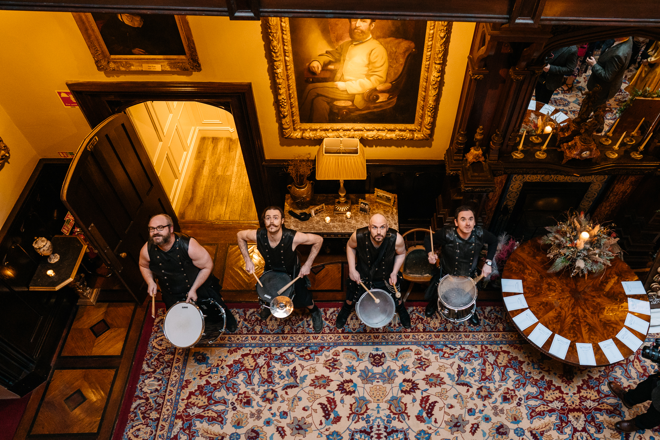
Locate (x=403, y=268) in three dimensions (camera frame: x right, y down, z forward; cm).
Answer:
(79, 52, 446)

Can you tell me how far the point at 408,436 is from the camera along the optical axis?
3957mm

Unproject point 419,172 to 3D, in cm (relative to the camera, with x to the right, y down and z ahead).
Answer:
(107, -57, 496)

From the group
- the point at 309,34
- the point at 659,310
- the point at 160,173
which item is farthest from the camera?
the point at 160,173

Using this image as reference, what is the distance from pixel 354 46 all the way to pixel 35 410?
4.80 metres

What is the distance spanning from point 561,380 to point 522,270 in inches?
45.6

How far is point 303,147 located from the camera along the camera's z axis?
4.83 meters

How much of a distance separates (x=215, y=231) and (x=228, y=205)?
1.93ft

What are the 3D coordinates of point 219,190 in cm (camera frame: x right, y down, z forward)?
(-174, -46, 658)

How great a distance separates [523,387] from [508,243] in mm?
1696

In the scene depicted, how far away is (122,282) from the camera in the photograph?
459 centimetres

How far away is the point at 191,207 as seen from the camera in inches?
249

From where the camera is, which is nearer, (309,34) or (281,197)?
(309,34)

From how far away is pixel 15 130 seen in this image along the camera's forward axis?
4410 mm

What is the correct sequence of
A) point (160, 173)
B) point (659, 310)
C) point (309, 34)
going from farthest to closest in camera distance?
point (160, 173) > point (659, 310) > point (309, 34)

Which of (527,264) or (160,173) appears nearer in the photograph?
(527,264)

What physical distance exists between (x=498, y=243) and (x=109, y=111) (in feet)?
15.4

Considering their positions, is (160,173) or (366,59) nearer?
(366,59)

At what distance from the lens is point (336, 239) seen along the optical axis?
5.38 m

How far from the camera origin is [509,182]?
4.87 metres

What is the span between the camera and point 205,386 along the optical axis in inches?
170

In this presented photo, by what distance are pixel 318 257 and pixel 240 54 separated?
2.64 metres

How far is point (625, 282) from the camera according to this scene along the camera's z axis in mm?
4246
